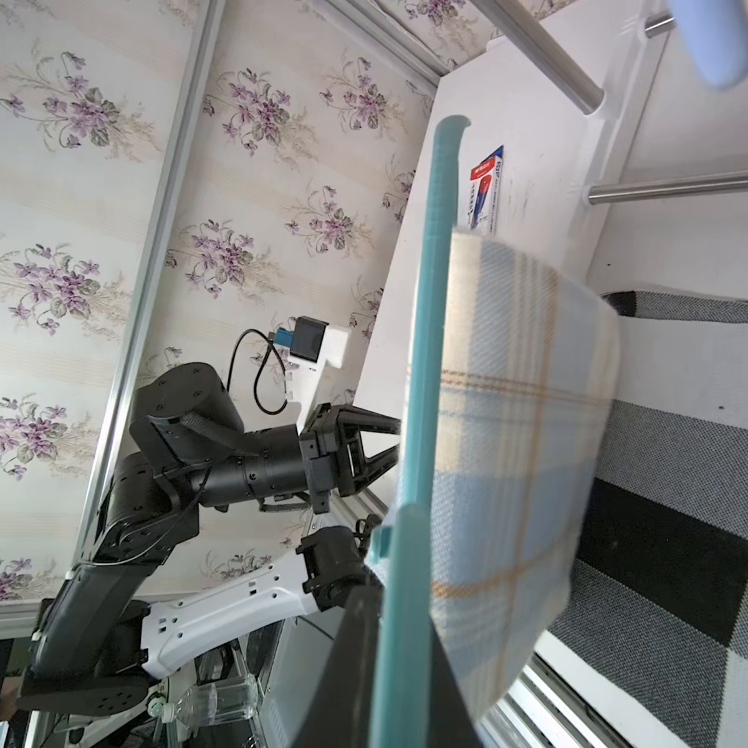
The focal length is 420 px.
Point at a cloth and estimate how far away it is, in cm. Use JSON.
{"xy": [530, 362], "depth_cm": 20.7}
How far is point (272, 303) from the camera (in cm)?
75.7
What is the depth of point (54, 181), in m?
0.58
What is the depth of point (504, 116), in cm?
60.5
